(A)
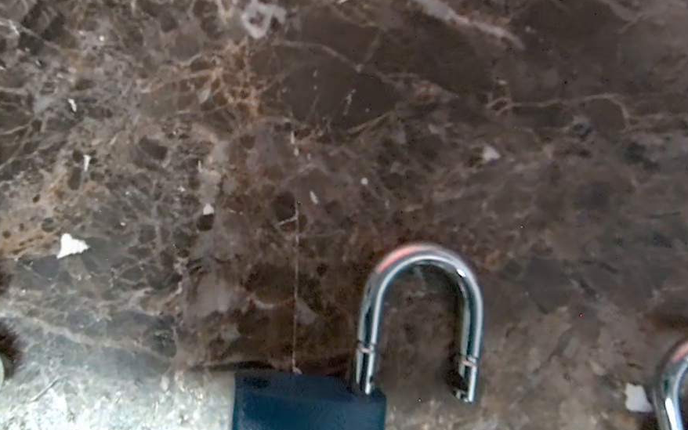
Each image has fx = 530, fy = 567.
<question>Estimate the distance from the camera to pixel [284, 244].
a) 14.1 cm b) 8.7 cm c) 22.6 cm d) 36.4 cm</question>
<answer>a</answer>
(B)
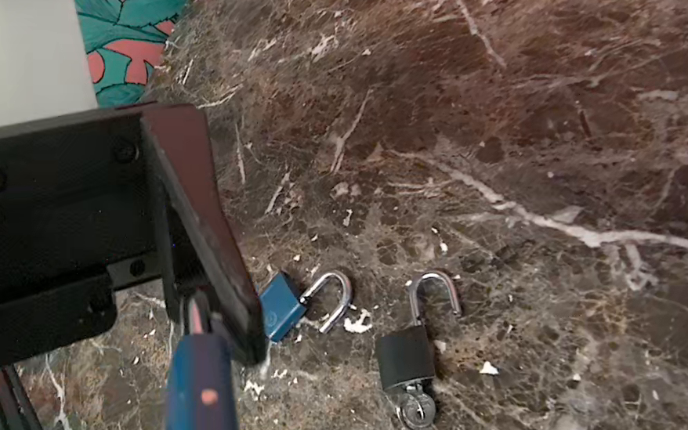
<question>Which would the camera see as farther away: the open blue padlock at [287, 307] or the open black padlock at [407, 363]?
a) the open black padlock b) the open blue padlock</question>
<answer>b</answer>
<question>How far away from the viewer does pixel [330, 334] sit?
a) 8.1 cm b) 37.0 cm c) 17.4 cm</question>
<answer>b</answer>
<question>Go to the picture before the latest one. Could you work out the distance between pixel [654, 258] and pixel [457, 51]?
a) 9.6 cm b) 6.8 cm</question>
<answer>b</answer>
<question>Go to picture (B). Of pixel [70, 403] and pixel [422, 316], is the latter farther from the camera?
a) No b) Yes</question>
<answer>a</answer>
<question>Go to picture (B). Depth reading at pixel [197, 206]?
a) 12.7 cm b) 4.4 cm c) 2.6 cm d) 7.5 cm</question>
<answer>a</answer>
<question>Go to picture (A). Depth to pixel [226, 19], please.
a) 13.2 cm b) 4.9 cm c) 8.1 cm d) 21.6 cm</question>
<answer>a</answer>
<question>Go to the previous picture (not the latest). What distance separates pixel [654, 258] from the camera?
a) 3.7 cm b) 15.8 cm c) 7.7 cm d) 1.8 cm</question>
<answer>b</answer>
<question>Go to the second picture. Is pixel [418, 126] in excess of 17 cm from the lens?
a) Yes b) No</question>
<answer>a</answer>
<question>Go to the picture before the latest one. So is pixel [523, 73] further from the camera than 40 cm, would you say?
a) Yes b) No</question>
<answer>b</answer>
